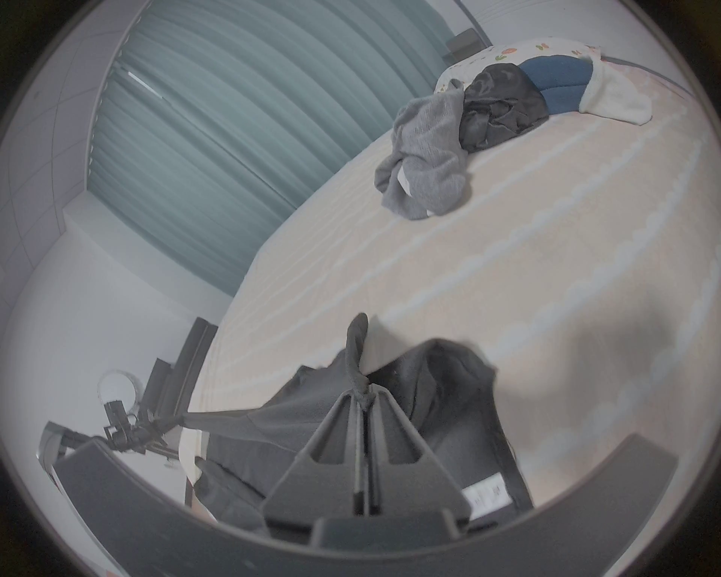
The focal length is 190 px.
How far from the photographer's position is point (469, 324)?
14.0cm

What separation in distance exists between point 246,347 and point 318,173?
51.27 inches

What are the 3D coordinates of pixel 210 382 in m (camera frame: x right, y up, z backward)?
(-0.549, -0.343, -0.557)

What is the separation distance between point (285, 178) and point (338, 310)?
1464 millimetres

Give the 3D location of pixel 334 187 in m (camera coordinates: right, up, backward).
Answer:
(-0.115, 0.446, -0.791)

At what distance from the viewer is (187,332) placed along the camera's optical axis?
1682 millimetres

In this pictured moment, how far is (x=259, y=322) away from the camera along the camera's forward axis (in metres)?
0.471

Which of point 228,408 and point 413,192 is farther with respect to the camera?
point 228,408

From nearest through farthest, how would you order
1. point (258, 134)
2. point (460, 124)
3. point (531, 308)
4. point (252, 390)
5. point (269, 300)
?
point (531, 308) → point (460, 124) → point (252, 390) → point (269, 300) → point (258, 134)

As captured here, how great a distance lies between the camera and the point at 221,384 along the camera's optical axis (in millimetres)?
463

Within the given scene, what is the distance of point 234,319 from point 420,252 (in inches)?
32.06

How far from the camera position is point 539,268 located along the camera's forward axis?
119 millimetres

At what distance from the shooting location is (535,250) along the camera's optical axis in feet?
0.416

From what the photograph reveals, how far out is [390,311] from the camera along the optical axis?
0.666ft

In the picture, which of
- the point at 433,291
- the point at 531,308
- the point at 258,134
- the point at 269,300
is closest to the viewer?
the point at 531,308

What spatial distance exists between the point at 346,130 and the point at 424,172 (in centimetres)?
127.8

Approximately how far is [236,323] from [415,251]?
73.0 cm

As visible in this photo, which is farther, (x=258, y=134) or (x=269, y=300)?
(x=258, y=134)

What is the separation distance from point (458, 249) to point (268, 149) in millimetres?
1565

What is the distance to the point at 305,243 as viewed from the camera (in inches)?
21.97

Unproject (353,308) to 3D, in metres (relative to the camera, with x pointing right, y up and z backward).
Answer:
(-0.009, -0.025, -0.246)

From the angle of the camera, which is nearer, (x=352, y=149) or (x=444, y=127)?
(x=444, y=127)

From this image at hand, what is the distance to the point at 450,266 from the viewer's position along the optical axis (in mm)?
182
